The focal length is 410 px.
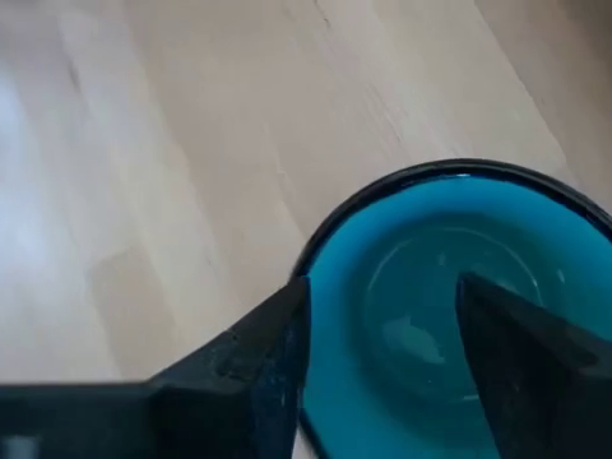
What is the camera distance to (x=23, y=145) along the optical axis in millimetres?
302

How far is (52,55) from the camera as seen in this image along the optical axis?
30.0 cm

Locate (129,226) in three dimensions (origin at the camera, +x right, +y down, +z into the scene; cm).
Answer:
(-11.1, -0.2, 27.1)

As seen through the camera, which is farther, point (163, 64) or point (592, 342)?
point (163, 64)

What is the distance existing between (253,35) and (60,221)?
0.175 m

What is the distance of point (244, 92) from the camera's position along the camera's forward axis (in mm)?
253

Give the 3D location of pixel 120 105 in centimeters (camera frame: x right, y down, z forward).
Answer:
(-12.0, -8.1, 28.0)

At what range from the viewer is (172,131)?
0.873 feet

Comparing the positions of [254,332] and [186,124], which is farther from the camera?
[186,124]

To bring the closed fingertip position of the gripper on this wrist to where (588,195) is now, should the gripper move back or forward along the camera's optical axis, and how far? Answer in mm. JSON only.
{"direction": "forward", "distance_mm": 84}

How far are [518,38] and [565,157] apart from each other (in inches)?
2.65

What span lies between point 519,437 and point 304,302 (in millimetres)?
49

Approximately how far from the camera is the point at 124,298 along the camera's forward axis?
268mm

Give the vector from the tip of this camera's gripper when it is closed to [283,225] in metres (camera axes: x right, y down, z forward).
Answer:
(-0.032, -0.021, 0.132)

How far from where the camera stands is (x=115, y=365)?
10.50 inches

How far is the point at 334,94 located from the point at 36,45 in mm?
222

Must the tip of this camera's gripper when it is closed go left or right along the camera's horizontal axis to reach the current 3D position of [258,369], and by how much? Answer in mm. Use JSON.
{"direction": "left", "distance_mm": 27}

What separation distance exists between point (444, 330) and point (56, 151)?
27.4 centimetres

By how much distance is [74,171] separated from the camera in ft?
0.941

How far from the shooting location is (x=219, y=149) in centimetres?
25.5

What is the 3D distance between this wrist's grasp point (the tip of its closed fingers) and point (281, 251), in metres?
0.135

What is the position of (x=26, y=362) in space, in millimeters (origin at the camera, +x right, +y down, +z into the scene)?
(-184, 88, 288)

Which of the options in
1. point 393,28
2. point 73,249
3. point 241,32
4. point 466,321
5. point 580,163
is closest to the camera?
point 466,321

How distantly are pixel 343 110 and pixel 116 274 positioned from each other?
0.174 m

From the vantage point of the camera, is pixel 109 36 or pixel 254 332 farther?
pixel 109 36

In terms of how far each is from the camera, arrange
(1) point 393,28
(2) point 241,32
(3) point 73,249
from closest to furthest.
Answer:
(1) point 393,28
(2) point 241,32
(3) point 73,249

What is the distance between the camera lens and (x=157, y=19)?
0.905 ft
